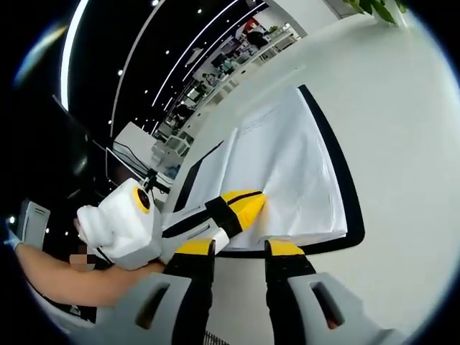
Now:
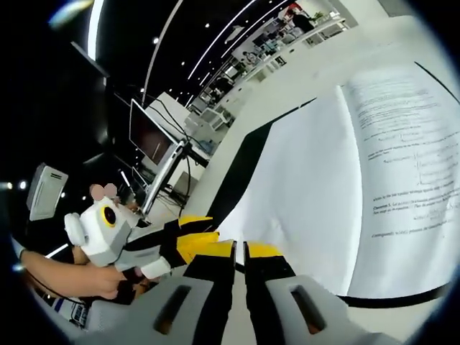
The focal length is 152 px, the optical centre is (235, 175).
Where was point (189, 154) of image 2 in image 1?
[154, 185]
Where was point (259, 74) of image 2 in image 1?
[217, 96]
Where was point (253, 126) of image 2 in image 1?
[195, 160]
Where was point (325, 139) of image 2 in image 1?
[217, 172]
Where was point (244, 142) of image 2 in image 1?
[189, 174]
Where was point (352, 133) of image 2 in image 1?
[226, 167]
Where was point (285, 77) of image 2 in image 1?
[223, 111]
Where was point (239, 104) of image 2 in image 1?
[200, 128]
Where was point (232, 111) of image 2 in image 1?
[194, 135]
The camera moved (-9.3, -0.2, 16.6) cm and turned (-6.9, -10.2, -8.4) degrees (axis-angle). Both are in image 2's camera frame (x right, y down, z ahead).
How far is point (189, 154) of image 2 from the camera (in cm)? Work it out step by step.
Match in image 1: (154, 185)
Lens distortion: too large to triangulate
Estimated depth ≈ 63.4 cm
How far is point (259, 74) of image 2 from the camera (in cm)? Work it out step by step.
Match in image 1: (217, 96)
Lens distortion: too large to triangulate
Estimated depth ≈ 240.8 cm
